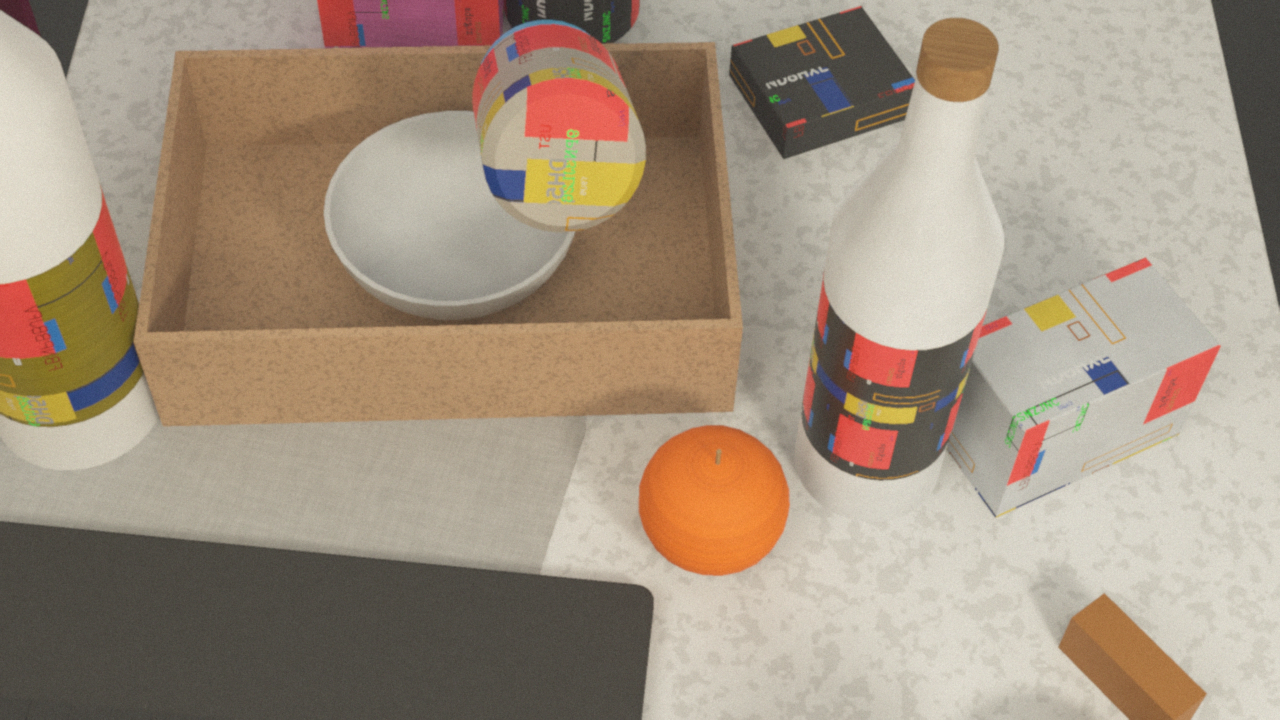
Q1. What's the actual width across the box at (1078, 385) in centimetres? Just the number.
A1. 13.8

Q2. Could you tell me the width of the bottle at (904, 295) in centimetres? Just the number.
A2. 7.4

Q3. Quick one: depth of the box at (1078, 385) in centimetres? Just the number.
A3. 89.4

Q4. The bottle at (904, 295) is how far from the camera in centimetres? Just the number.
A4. 79.0

